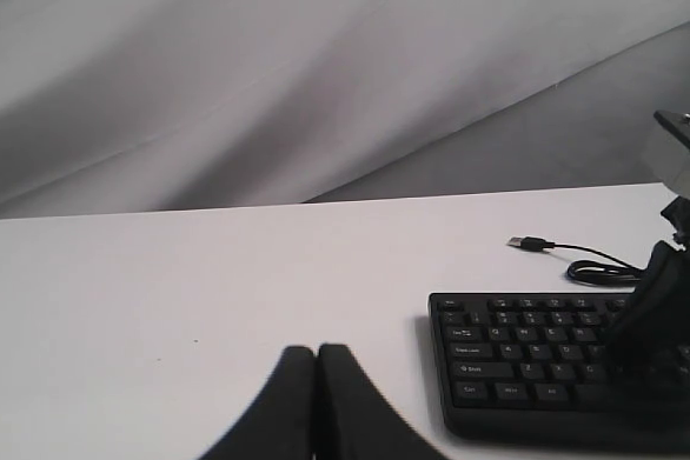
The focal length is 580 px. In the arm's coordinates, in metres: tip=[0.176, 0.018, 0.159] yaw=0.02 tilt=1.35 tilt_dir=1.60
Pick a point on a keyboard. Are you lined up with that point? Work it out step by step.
Keyboard: pixel (529, 377)
Going straight down, the gripper lands: below the picture
Error right in the picture: about 0.127 m
Error up in the picture: about 0.183 m
Picture right, in the arm's axes = (cos(yaw), sin(yaw)) = (cos(0.02), sin(0.02)) = (1.000, 0.020)
Picture up, in the arm's axes = (-sin(yaw), cos(yaw)) = (-0.020, 1.000)
Move = error right * picture right + error up * picture up = 0.127 * (1.000, 0.020) + 0.183 * (-0.020, 1.000) = (0.123, 0.186) m
Target = tip + move = (0.176, 0.018) + (0.123, 0.186) = (0.299, 0.204) m
Length of the move = sqrt(0.123^2 + 0.186^2) = 0.223 m
Lined up (within 0.02 m)? 0.223 >= 0.02, so no
